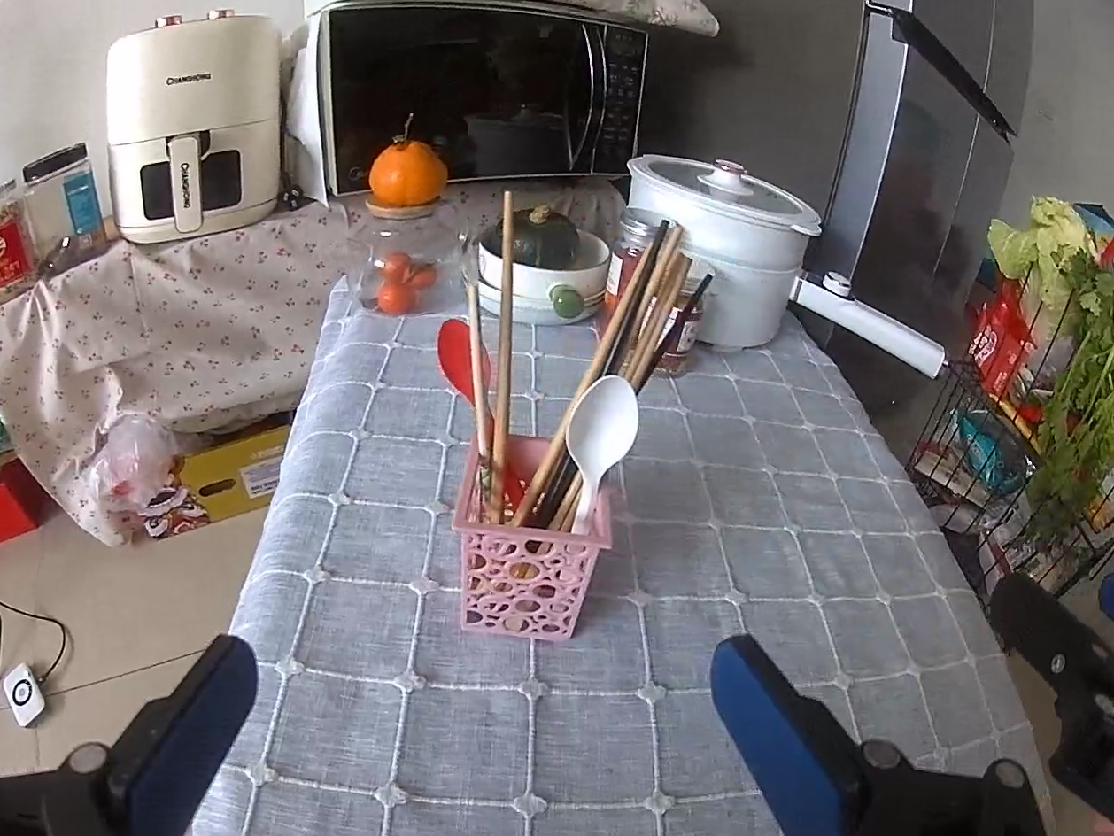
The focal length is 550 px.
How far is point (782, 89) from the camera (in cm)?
55.2
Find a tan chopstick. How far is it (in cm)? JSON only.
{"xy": [503, 423], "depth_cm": 28.4}
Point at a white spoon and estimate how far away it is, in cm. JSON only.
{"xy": [601, 431], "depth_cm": 26.6}
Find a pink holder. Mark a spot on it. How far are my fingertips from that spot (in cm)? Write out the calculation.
Where the fingertips would meet: at (481, 629), depth ≈ 13.1 cm
Pink holder: at (522, 579), depth ≈ 28.3 cm
Ahead = object depth - fingertip depth = 28.3 - 13.1 = 15.2 cm
Right of the fingertips ≈ 2.2 cm
Down from the fingertips ≈ 1.3 cm
Straight-line distance = √(ahead² + right² + down²) = √(15.2² + 2.2² + 1.3²) = 15.4 cm
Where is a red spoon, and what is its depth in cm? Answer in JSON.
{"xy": [453, 339], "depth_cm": 29.0}
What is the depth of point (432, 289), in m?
0.625
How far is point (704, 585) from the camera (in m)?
0.353
